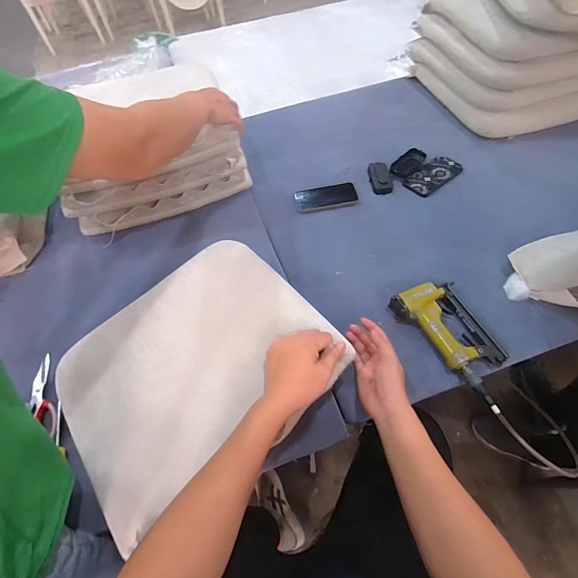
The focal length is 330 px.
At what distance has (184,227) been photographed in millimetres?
861

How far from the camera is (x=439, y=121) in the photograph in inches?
41.12

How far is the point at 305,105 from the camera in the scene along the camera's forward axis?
1.130m

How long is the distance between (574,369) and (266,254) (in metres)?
1.215

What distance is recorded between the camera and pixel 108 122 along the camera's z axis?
1.205 feet

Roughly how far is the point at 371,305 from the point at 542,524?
3.560 ft

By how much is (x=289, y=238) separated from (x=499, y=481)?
1101 mm

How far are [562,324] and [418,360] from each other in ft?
0.946

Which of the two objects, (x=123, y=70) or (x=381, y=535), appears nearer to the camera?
(x=381, y=535)

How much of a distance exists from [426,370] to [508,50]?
0.842 m

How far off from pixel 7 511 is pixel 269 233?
2.204 feet

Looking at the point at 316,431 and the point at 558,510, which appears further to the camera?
the point at 558,510

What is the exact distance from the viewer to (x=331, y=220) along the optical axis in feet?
2.728

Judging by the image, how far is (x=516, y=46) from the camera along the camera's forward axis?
81.9cm

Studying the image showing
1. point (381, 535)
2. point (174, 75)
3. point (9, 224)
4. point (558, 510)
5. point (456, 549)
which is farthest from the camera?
point (558, 510)

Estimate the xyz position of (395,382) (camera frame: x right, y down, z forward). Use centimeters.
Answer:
(16.9, 14.8, 52.4)

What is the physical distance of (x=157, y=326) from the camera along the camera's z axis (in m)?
0.602

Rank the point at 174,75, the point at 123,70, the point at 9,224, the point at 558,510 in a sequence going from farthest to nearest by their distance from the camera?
the point at 123,70 > the point at 558,510 > the point at 174,75 > the point at 9,224

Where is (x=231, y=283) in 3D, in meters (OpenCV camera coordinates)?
(-0.107, -0.011, 0.618)

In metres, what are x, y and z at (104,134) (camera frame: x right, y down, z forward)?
(-0.205, -0.172, 0.366)

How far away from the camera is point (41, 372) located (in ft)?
2.177

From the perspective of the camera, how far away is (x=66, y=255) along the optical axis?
0.853 m

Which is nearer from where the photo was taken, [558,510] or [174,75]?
[174,75]
